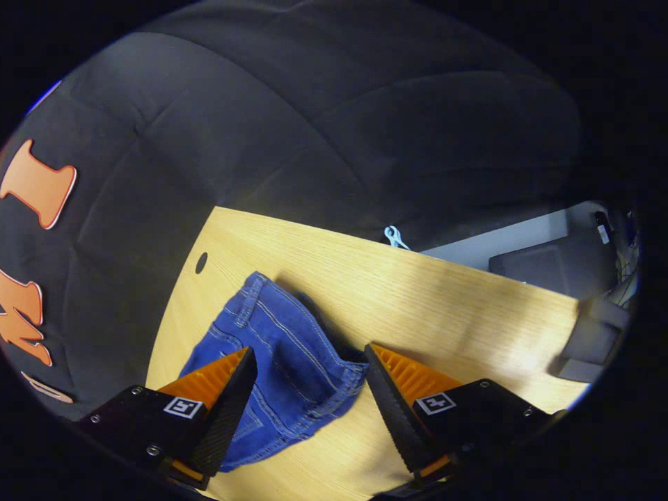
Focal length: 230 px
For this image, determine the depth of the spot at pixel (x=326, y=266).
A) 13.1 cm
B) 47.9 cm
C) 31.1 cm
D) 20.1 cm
D) 20.1 cm
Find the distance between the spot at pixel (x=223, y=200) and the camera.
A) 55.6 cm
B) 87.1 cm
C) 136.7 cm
A) 55.6 cm
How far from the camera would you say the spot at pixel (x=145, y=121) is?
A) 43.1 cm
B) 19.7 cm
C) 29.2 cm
C) 29.2 cm
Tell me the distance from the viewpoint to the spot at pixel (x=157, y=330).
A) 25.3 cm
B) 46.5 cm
B) 46.5 cm
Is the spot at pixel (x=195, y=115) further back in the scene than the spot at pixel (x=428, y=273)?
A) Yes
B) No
A) Yes
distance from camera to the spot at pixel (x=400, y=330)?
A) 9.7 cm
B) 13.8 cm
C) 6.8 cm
B) 13.8 cm
